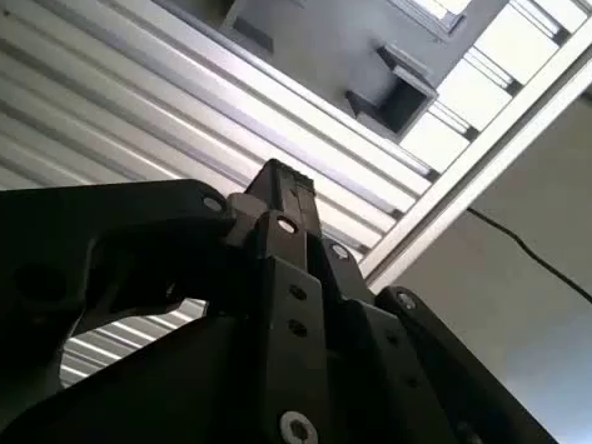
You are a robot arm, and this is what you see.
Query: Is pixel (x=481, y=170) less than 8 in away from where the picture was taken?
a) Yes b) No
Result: b
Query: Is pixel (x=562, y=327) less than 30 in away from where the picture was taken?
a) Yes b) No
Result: b
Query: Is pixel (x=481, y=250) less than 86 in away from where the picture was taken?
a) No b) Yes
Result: b
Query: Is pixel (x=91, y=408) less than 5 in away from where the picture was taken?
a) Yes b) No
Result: a
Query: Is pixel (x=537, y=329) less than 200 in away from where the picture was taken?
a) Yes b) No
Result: a
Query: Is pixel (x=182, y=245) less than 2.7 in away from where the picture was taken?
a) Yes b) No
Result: b
